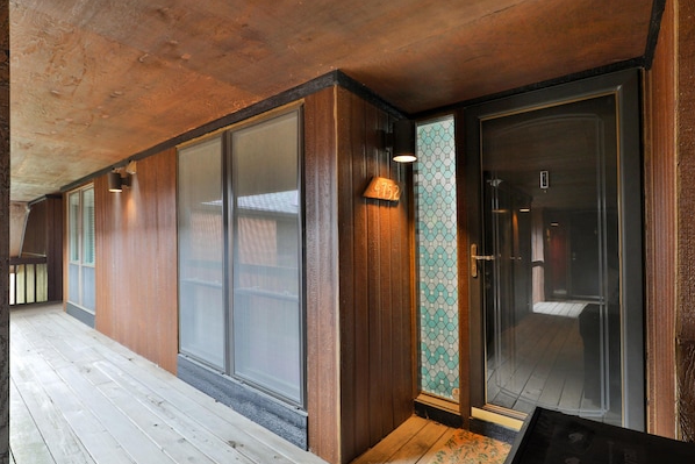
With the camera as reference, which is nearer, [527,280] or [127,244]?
[527,280]

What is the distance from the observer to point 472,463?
1.93 metres

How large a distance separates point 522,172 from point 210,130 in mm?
2295

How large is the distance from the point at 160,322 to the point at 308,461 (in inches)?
86.3

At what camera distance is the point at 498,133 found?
2.20 metres

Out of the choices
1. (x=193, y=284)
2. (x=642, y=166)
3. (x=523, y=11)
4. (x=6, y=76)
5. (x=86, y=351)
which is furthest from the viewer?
(x=86, y=351)

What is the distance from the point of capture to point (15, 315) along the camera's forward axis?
5.78 meters

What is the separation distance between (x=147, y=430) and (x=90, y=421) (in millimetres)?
471

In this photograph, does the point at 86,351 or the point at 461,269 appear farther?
the point at 86,351

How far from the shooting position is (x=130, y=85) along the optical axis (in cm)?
216

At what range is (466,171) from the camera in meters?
2.29

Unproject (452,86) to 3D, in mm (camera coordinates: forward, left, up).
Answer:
(2084, -614, 845)

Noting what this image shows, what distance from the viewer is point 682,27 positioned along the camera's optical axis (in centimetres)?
102

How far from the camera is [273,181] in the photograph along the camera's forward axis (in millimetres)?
2383

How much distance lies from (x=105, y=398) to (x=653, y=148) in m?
3.85

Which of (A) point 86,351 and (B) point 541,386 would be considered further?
(A) point 86,351

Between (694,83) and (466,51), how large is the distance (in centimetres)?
93

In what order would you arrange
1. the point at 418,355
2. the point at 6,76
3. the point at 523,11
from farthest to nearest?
the point at 418,355
the point at 523,11
the point at 6,76

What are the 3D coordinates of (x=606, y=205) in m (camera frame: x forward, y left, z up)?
(1.86, -1.36, 0.14)

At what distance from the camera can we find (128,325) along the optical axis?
401 centimetres

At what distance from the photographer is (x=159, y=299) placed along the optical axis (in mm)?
3483

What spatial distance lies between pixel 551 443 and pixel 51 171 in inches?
235

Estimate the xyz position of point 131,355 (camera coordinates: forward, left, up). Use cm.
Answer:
(382, 230, -132)
